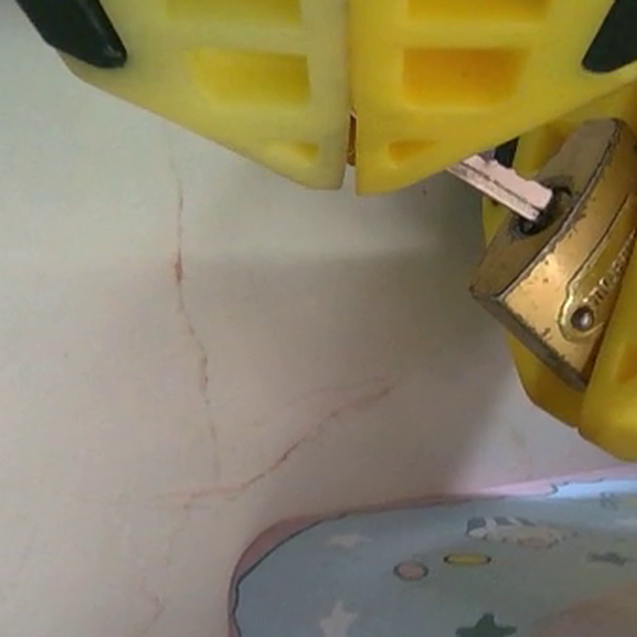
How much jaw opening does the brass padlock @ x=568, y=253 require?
1.7 centimetres
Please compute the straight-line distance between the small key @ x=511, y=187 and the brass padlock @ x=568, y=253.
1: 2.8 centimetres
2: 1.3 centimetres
2
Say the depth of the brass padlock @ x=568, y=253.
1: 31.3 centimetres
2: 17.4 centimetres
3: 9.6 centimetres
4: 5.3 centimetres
3
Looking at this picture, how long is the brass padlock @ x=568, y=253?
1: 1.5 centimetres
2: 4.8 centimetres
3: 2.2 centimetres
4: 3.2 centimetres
4
